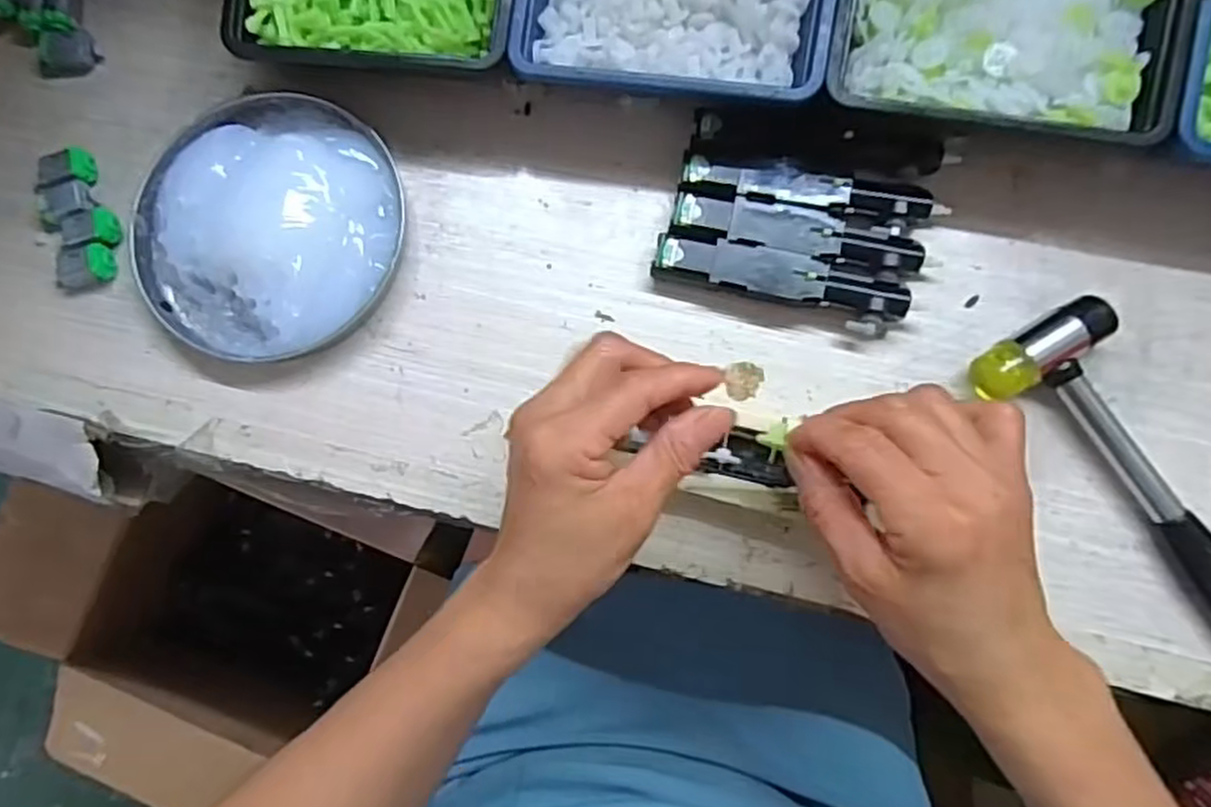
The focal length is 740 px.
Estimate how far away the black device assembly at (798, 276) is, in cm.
36.5
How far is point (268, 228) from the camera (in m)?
0.376
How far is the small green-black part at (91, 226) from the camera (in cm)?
40.6
